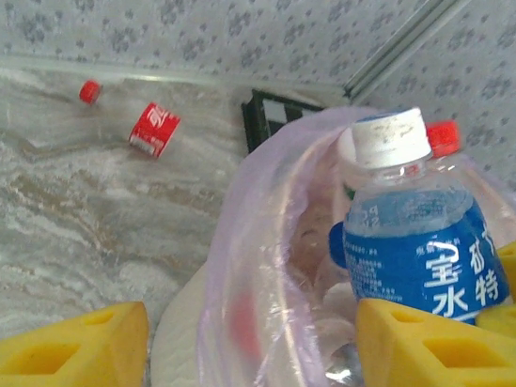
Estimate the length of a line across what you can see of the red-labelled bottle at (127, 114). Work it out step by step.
Real size ≈ 13.2 cm
Edges: (80, 90), (171, 138)
Size in pixels = √((171 − 80)² + (138 − 90)²) = 103 px
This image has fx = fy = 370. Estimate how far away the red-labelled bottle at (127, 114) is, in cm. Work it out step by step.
Depth = focal length × real size / size in pixels = 370 × 13.2 / 103 = 47.4 cm
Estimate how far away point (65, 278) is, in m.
0.395
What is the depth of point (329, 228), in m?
0.259
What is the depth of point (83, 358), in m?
0.064
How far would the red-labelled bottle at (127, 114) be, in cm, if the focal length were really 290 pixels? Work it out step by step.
Depth = focal length × real size / size in pixels = 290 × 13.2 / 103 = 37.2 cm
